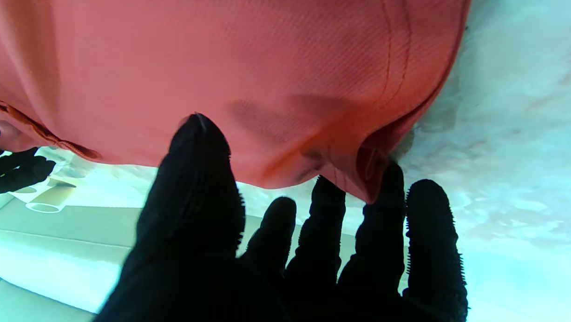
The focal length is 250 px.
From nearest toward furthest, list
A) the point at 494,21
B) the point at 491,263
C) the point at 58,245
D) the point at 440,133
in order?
the point at 494,21 → the point at 440,133 → the point at 491,263 → the point at 58,245

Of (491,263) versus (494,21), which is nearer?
(494,21)

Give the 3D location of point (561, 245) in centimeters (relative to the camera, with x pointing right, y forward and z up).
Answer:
(17.5, 15.6, -5.4)

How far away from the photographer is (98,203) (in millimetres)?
447

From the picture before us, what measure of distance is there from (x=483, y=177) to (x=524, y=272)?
0.139 m

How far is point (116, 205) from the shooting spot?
1.403 ft

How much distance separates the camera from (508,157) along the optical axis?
11.4 cm

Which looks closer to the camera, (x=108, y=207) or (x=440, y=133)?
(x=440, y=133)

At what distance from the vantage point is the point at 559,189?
120 mm

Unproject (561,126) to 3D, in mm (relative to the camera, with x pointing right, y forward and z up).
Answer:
(105, 95, 13)

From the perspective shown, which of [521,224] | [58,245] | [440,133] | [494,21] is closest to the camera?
[494,21]

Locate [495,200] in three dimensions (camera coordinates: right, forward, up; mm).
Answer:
(118, 141, -22)

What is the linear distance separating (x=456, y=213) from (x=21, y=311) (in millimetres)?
558

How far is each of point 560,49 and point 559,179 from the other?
0.072 meters

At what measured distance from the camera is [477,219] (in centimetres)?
16.1

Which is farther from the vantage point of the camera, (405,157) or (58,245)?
(58,245)

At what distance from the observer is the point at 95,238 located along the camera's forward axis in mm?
383

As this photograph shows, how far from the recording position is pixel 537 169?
0.376 ft

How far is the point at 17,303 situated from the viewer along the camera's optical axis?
1.204ft

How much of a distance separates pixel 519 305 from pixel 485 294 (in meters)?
0.025

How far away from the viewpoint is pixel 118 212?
0.417 meters

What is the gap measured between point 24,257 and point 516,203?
0.619 metres
